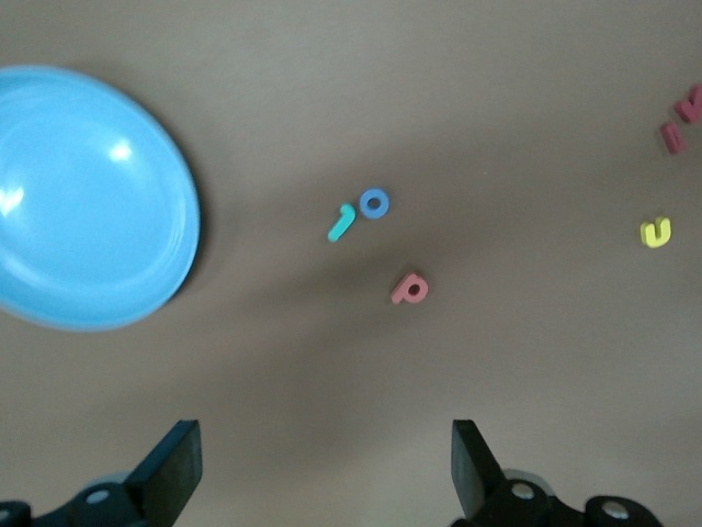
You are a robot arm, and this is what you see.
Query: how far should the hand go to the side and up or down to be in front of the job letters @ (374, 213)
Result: 27 mm to the right, 91 mm up
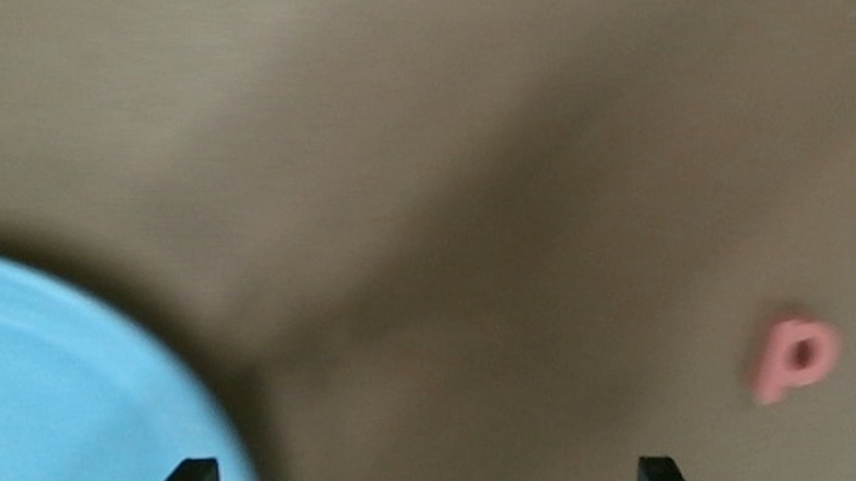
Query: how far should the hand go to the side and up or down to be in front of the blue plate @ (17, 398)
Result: 127 mm to the left, 0 mm up
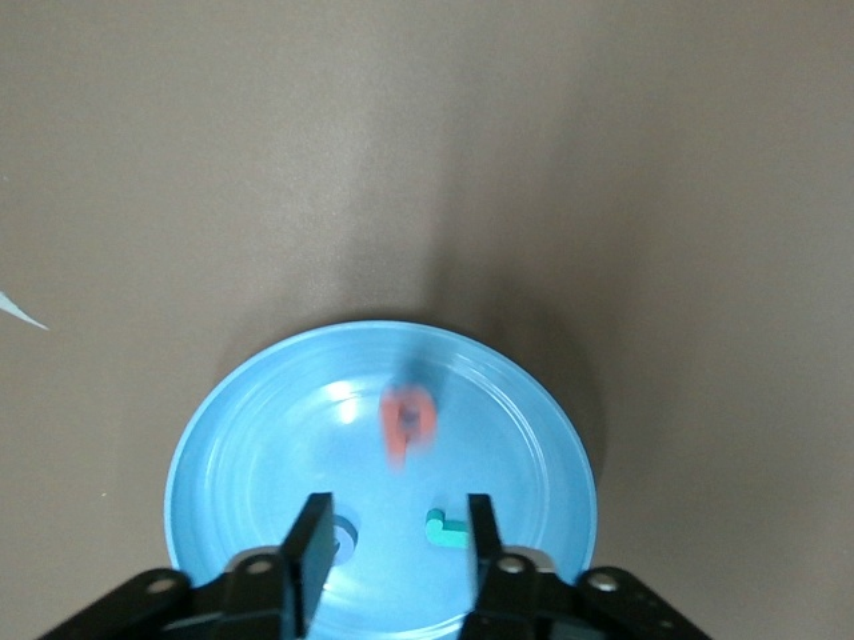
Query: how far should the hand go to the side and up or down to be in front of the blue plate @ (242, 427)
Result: 77 mm to the left, 9 mm up
